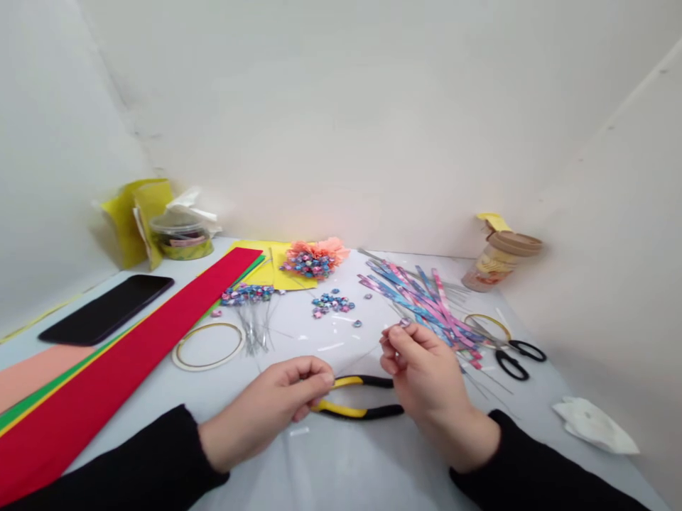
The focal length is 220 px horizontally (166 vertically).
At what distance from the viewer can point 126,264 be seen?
17.64 inches

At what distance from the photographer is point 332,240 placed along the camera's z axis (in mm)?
536

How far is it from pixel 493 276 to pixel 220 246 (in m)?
0.65

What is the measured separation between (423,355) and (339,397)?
15.2 cm

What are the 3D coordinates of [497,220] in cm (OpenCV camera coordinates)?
(34.4, -10.3, 47.8)

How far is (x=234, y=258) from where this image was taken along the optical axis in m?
0.49

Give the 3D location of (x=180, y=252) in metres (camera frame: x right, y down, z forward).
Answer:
(-0.339, -0.008, 0.486)

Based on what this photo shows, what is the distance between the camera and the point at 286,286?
1.453ft

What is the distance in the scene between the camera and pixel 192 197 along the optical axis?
19.73 inches

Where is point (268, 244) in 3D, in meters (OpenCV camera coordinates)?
(-0.182, -0.038, 0.574)

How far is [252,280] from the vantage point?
1.463ft

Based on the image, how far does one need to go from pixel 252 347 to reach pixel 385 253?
41.9 cm

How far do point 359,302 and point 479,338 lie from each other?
0.22 m

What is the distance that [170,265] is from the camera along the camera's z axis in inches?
22.82

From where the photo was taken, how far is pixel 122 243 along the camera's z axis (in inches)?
15.84

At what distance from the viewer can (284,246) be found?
57.0 centimetres

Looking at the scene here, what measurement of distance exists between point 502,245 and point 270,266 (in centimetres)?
47.3
